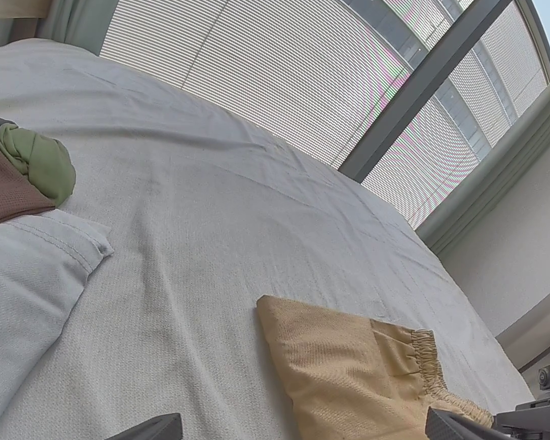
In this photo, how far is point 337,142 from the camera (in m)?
1.411

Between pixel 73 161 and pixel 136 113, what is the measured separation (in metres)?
0.273

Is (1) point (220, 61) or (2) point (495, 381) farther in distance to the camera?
(1) point (220, 61)

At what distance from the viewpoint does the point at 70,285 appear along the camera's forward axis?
171 millimetres

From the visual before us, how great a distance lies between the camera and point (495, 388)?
15.95 inches

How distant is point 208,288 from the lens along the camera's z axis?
266 mm

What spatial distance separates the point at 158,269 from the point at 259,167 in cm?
44.5

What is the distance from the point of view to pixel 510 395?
43.3 cm

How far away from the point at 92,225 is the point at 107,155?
0.584 feet

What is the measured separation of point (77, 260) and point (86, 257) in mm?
10

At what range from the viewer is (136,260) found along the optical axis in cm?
24.7

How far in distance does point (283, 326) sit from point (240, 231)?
0.180 meters

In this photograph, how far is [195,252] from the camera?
0.983 feet

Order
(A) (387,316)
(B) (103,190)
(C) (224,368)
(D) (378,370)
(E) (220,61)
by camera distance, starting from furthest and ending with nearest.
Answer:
(E) (220,61) > (A) (387,316) > (B) (103,190) > (D) (378,370) > (C) (224,368)

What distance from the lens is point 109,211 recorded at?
0.280m

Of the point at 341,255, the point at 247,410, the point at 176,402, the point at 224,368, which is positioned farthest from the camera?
the point at 341,255

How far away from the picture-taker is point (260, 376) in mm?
210

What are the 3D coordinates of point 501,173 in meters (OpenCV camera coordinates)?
(1.549, -0.417, 1.482)

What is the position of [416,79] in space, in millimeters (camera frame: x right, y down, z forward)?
(720, -782, 1252)

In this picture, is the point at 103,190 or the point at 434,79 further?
the point at 434,79

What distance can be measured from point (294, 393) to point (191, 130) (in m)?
0.602

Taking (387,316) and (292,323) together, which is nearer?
(292,323)

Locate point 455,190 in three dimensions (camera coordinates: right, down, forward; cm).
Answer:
(121.2, -25.3, 158.4)
